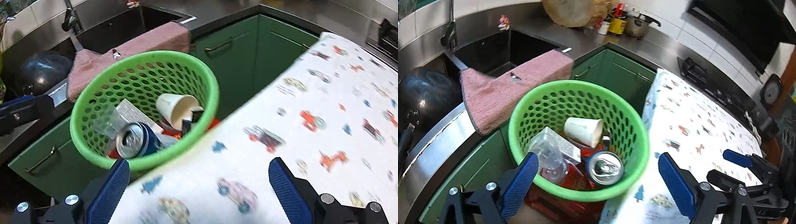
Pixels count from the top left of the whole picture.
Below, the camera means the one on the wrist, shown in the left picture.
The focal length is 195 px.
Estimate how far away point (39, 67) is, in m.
0.45
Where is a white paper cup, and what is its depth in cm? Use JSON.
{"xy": [175, 107], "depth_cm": 38.2}
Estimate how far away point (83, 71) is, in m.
0.44
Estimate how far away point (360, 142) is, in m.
0.22
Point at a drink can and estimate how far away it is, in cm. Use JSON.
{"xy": [135, 140], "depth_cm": 25.8}
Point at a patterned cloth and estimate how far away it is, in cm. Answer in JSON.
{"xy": [340, 129], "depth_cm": 24.2}
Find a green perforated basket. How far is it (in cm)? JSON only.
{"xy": [142, 57], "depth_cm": 40.3}
